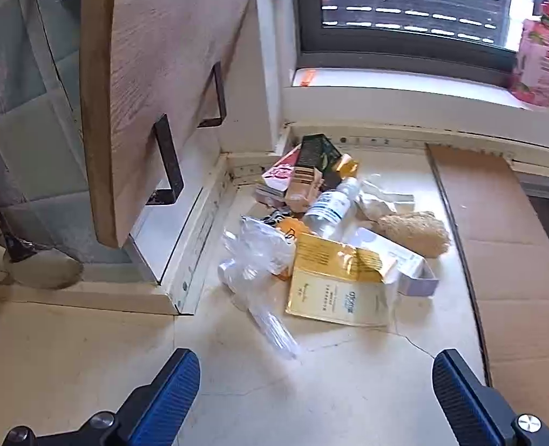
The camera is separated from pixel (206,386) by 12 inches.
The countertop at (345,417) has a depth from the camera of 10 inches.
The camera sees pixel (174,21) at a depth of 8 inches.
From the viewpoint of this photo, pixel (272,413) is 11 inches away.
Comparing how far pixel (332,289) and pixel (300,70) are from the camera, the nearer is pixel (332,289).
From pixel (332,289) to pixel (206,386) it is 7 inches.
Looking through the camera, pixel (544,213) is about 19 inches away.
